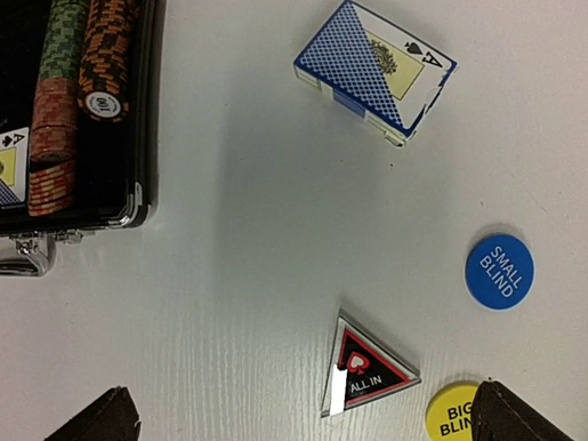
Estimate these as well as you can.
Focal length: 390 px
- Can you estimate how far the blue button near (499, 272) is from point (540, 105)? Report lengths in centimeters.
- roughly 12.8 centimeters
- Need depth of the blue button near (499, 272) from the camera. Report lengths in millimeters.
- roughly 233 millimeters
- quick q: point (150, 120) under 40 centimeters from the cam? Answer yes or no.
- yes
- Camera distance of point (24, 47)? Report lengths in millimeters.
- roughly 290 millimeters
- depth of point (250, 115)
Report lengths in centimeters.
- roughly 26.5 centimeters
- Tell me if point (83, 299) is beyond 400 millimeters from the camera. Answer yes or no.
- no
